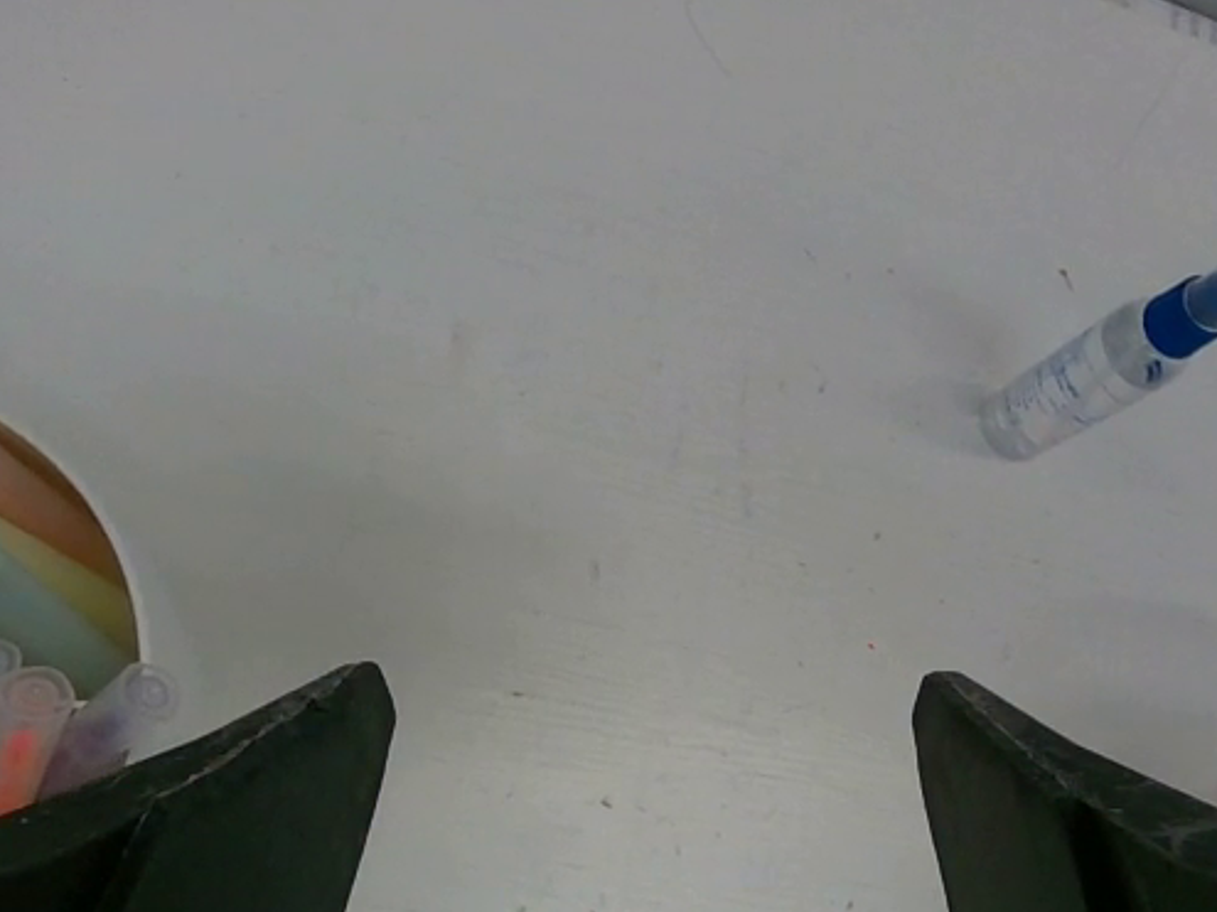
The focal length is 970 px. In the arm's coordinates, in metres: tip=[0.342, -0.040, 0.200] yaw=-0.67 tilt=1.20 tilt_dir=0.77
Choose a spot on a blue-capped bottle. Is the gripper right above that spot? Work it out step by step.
Blue-capped bottle: pixel (1119, 357)
Going straight down, the gripper lands at: (500, 784)
Error right in the image ≈ 0.190 m
Error up in the image ≈ 0.142 m
Image right, in the arm's axes = (cos(yaw), sin(yaw)) = (cos(-0.67), sin(-0.67)) = (0.784, -0.621)
Image up, in the arm's axes = (-sin(yaw), cos(yaw)) = (0.621, 0.784)
Move = error right × image right + error up × image up = 0.190 × (0.784, -0.621) + 0.142 × (0.621, 0.784) = (0.237, -0.007) m
New position = tip + move = (0.342, -0.040) + (0.237, -0.007) = (0.579, -0.047) m
Distance to move = √(0.237² + (-0.007)²) = 0.237 m
Lined up (within 0.02 m)? 0.237 ≥ 0.02, so no
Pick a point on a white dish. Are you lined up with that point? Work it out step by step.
White dish: pixel (131, 610)
Going straight down, the gripper lands at: (500, 784)
Error right in the image ≈ -0.096 m
Error up in the image ≈ 0.027 m
Image right, in the arm's axes = (cos(yaw), sin(yaw)) = (cos(-0.67), sin(-0.67)) = (0.784, -0.621)
Image up, in the arm's axes = (-sin(yaw), cos(yaw)) = (0.621, 0.784)
Move = error right × image right + error up × image up = -0.096 × (0.784, -0.621) + 0.027 × (0.621, 0.784) = (-0.058, 0.081) m
New position = tip + move = (0.342, -0.040) + (-0.058, 0.081) = (0.284, 0.041) m
Distance to move = √((-0.058)² + 0.081²) = 0.100 m
Lined up (within 0.02 m)? 0.100 ≥ 0.02, so no
